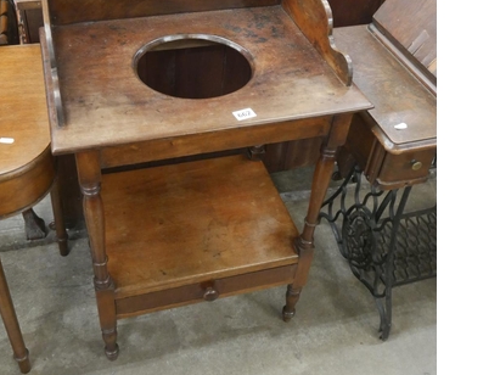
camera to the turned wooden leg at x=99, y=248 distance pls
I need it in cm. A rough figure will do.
From the viewpoint of this photo, the turned wooden leg at x=99, y=248 is 190 centimeters away.
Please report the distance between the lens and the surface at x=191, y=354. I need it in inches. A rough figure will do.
Measured from the camera, the surface at x=191, y=354 is 88 inches away.
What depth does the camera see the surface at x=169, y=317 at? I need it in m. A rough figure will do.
The camera is separated from the surface at x=169, y=317 by 2.32 meters.
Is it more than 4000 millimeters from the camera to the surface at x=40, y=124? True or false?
false
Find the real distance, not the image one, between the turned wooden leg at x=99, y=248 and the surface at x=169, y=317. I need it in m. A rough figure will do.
The segment joining the turned wooden leg at x=99, y=248 and the surface at x=169, y=317 has a length of 0.50 meters.
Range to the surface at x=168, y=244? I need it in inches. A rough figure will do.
In this image, the depth of the surface at x=168, y=244 is roughly 84 inches.
